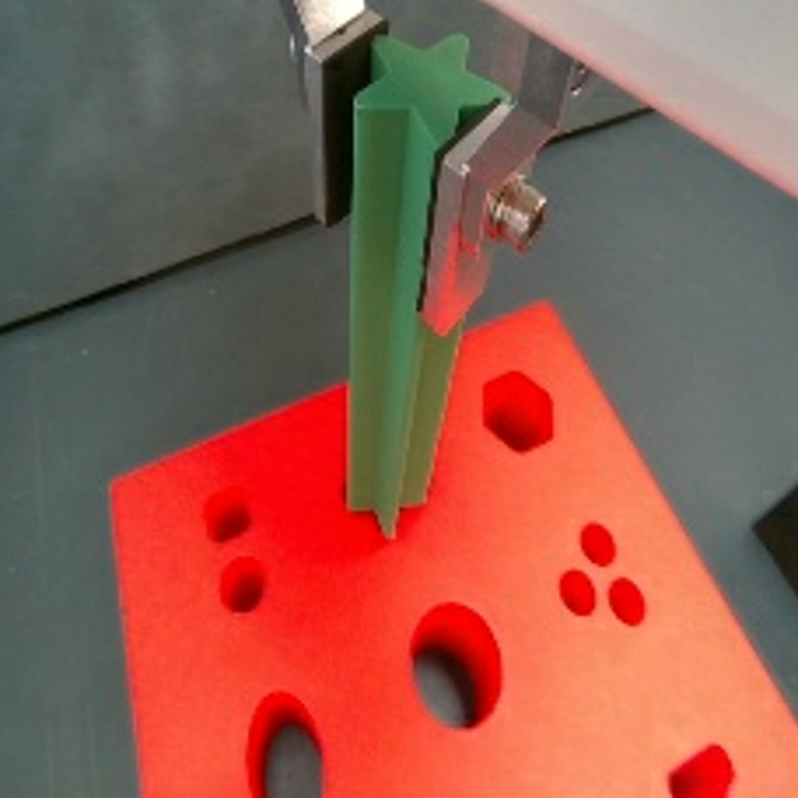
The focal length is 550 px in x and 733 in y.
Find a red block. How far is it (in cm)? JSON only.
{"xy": [600, 649], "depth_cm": 21.4}
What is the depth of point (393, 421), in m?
0.180
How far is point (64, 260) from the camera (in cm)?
33.8
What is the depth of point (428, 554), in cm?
23.0
